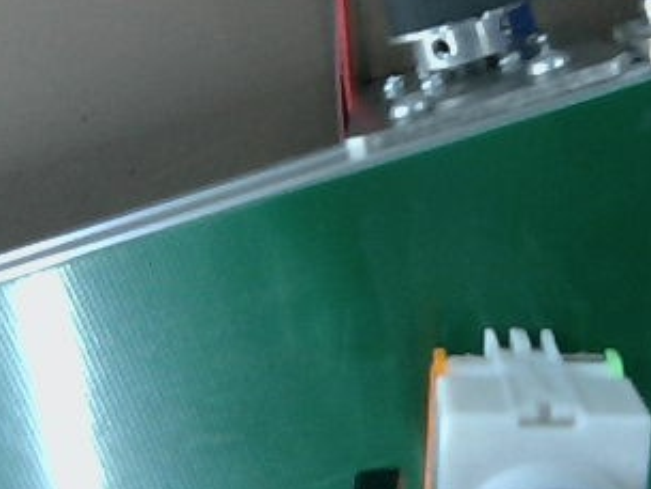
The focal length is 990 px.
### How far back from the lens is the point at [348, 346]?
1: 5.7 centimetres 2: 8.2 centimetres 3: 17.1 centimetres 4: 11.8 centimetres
3

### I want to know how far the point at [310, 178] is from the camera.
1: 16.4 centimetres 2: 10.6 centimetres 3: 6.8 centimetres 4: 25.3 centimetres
1

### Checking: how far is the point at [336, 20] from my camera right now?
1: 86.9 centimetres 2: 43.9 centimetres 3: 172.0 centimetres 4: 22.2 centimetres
4

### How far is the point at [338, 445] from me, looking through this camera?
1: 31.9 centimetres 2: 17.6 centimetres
2

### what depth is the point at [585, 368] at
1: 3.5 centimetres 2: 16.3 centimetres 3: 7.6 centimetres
2

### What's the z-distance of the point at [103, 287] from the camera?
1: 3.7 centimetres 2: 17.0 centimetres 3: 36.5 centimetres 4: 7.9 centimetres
2

